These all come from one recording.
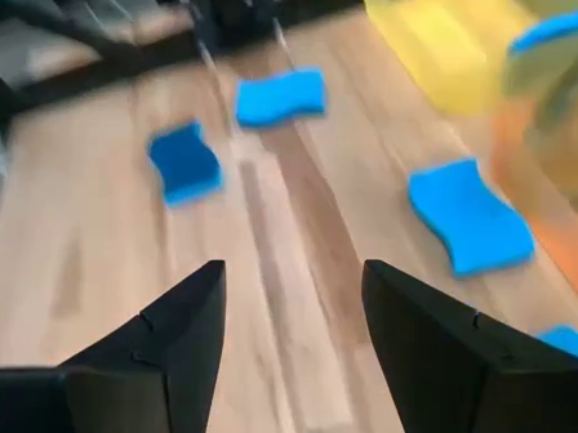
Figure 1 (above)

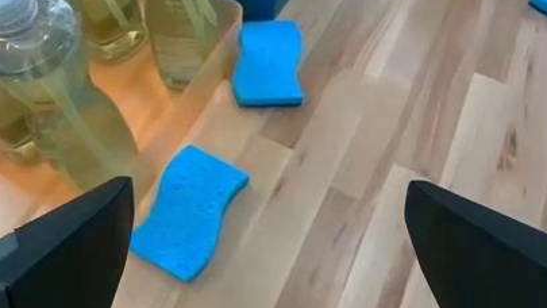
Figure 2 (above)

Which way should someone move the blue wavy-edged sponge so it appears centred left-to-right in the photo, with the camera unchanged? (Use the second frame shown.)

Right

